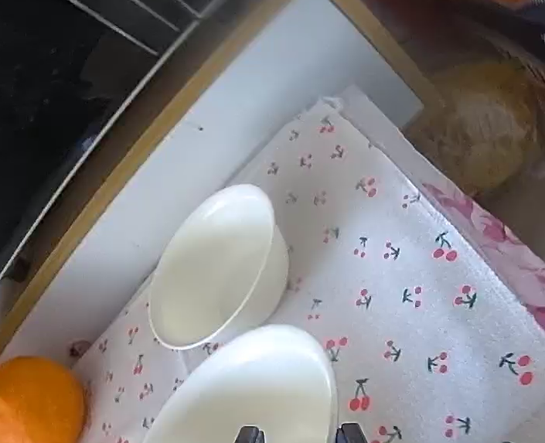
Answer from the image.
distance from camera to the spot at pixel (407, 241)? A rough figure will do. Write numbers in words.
Thirty-one centimetres.
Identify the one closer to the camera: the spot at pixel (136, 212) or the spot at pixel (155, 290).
The spot at pixel (155, 290).
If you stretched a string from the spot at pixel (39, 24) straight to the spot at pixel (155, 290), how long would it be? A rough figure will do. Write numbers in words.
Twenty centimetres.
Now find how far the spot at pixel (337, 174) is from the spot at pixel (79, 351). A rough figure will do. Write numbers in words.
Thirty-three centimetres.
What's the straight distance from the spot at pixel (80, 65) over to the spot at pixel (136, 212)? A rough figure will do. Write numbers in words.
Sixteen centimetres.
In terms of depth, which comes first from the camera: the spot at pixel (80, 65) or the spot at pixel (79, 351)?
The spot at pixel (80, 65).
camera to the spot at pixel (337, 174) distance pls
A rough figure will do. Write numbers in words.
Thirty-eight centimetres.
